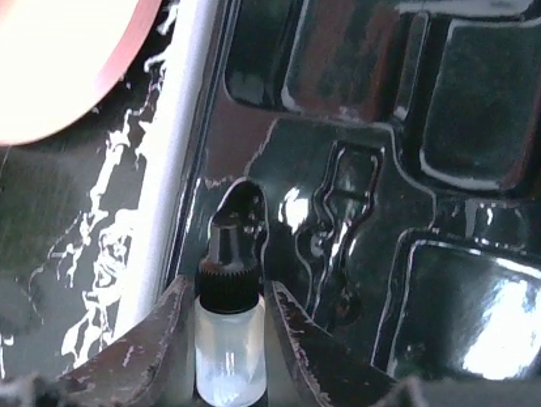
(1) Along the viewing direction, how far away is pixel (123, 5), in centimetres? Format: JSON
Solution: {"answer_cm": 21.0}
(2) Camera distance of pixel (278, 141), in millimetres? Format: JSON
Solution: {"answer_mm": 159}
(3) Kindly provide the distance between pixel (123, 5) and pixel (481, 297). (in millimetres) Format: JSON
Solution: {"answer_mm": 173}
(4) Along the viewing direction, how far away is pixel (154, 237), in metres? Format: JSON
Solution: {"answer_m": 0.166}
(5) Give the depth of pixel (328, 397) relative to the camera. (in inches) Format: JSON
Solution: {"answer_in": 2.8}
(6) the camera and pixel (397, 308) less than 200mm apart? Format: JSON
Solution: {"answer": true}
